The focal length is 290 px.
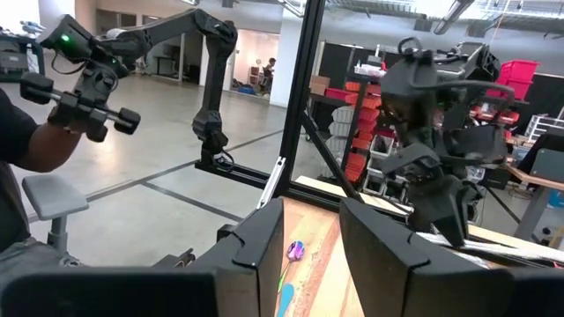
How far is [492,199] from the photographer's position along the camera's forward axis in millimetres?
3156

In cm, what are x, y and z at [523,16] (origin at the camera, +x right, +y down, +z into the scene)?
(305.5, -180.8, 359.3)

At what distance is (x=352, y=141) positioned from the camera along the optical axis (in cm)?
259.7

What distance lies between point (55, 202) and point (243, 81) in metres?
4.820

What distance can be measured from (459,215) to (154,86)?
5.879m

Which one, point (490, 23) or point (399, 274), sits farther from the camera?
point (490, 23)

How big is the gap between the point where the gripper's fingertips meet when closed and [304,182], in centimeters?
73.1

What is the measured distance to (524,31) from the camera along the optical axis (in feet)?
12.269

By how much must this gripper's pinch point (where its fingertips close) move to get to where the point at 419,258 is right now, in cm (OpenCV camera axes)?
(1.9, 0.3, -4.8)

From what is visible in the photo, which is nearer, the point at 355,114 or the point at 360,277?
the point at 360,277

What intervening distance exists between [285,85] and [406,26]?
207.0 cm

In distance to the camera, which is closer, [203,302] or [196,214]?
[203,302]

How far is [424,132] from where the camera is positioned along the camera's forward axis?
14.53 inches

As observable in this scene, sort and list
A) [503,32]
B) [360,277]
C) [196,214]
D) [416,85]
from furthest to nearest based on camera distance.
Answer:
[503,32], [196,214], [416,85], [360,277]

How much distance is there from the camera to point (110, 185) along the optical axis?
2.227 meters

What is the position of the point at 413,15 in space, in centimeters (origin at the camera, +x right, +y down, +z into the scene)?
(187.8, -206.4, 407.9)

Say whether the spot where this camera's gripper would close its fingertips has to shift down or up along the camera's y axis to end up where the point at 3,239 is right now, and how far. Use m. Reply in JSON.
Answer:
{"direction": "down", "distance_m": 0.122}

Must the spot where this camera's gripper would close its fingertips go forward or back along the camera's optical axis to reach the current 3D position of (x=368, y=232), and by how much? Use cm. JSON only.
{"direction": "back", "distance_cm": 3.2}

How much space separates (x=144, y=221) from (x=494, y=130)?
197.9 centimetres

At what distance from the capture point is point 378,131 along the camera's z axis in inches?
93.80

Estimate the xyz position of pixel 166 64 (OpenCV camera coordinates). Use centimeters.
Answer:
(-220.3, -176.1, 533.0)

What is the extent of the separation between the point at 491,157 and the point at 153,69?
6009mm

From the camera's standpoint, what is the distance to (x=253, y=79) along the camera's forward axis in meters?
5.162

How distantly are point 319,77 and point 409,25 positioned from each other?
1792 millimetres

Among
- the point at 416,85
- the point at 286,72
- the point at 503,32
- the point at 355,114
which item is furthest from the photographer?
the point at 286,72

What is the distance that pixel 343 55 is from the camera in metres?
3.564

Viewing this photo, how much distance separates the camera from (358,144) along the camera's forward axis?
255.0 cm
